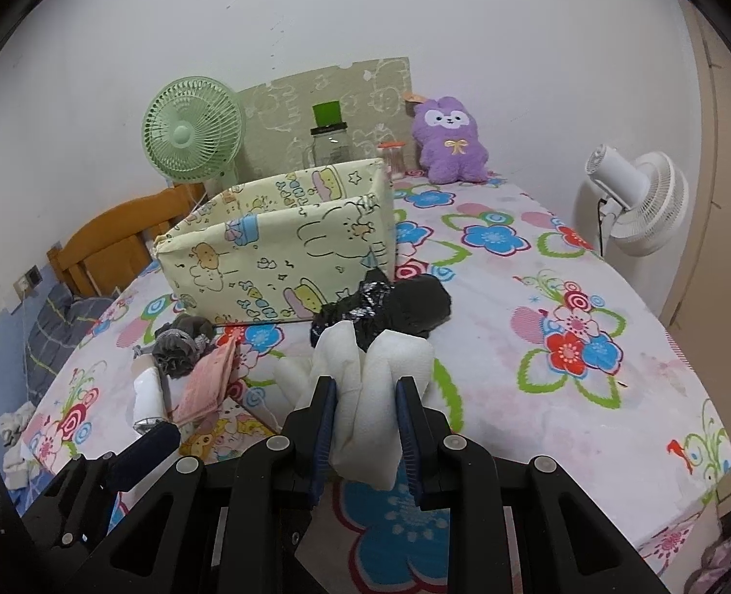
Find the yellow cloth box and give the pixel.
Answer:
(280, 250)

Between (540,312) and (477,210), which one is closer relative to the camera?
(540,312)

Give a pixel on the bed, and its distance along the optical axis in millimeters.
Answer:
(586,381), 148 millimeters

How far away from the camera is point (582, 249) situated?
0.275m

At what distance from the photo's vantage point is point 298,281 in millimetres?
218

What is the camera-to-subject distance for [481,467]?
2.49 inches

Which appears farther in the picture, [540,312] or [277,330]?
[277,330]

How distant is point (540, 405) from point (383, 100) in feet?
2.155

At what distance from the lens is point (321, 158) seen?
521 millimetres

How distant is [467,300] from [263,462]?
0.206 meters

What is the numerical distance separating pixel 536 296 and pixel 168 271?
1.024 feet

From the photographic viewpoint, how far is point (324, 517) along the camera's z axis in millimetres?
116

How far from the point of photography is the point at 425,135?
52.2 cm

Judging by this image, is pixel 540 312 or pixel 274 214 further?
pixel 540 312

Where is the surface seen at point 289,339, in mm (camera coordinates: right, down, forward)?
(-60, 34, 231)

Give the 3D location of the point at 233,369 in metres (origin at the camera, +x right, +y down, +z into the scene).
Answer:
(-0.103, 0.055, 0.211)

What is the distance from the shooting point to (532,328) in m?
0.196

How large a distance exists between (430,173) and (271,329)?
438 mm

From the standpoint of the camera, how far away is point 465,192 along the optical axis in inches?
18.44
